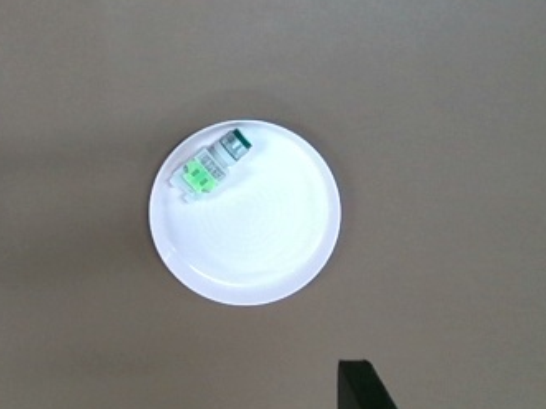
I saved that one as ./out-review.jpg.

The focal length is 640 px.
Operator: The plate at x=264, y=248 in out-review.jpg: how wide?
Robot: 18.6 cm
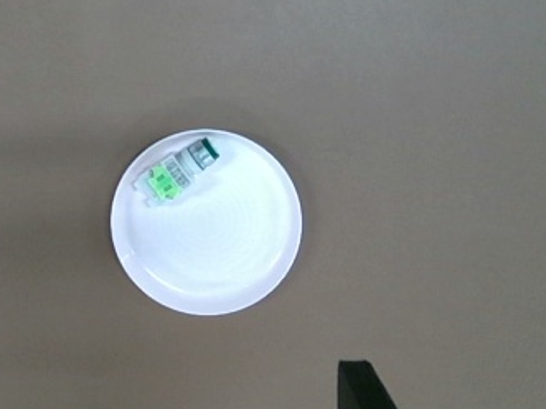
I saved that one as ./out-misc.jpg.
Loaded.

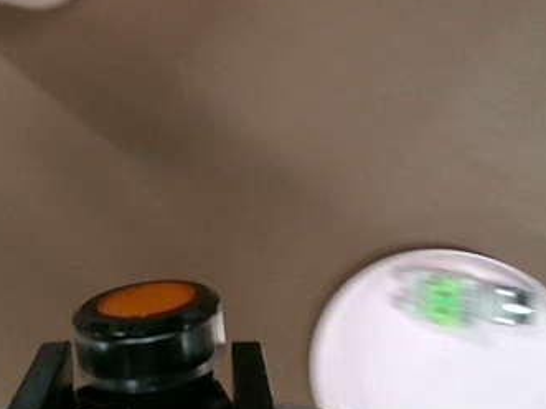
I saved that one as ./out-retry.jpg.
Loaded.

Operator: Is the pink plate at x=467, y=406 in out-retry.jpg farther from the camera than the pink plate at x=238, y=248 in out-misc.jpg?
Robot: no
